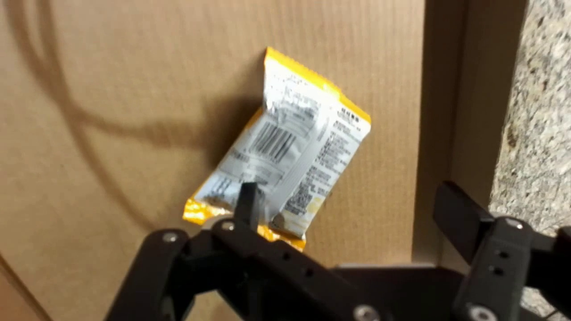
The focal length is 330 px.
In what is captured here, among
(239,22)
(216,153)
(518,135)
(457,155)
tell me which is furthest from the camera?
(518,135)

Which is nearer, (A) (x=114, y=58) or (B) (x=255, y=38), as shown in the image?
(A) (x=114, y=58)

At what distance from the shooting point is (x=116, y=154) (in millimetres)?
171

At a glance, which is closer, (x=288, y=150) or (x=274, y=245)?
(x=274, y=245)

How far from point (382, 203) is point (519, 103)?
0.531 ft

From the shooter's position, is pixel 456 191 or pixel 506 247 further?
pixel 456 191

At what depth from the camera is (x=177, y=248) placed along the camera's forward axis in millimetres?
102

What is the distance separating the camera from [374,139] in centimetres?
24.1

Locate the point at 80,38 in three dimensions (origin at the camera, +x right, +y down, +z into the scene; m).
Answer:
(-0.092, -0.055, 0.146)

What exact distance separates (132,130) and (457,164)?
25.2cm

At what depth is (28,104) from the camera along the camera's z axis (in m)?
0.15

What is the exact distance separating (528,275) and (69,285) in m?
0.23

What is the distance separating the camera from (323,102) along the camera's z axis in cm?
18.1

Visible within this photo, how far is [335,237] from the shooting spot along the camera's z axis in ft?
0.87

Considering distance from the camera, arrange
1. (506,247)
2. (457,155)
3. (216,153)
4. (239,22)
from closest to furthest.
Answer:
1. (506,247)
2. (239,22)
3. (216,153)
4. (457,155)

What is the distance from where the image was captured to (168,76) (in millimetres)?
167

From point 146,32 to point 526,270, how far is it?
0.17m

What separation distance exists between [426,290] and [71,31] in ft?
0.56

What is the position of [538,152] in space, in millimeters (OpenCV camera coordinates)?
(265, -9, 346)

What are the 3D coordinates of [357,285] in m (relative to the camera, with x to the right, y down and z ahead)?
(0.019, 0.033, 0.088)

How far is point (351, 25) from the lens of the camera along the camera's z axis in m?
0.20

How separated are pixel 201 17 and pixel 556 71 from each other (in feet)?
1.05

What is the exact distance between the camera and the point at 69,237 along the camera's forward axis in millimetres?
178
